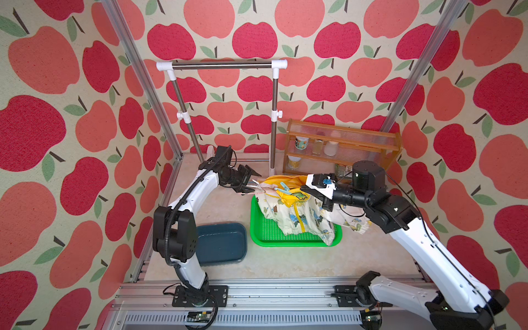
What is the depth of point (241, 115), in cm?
107.2
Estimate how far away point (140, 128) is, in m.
0.900
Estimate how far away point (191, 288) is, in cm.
62.7
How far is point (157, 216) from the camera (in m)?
0.473
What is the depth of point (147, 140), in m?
0.945
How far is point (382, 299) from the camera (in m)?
0.611
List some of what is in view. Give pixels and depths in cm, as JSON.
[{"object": "small glass jar", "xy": [318, 143], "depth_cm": 97.0}, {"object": "white plastic bottle", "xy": [331, 147], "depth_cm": 100.8}]
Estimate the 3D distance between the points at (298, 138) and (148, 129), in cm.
73.0
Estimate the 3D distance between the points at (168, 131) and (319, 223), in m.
0.922
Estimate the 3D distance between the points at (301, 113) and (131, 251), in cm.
101.8
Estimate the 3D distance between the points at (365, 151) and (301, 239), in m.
0.577
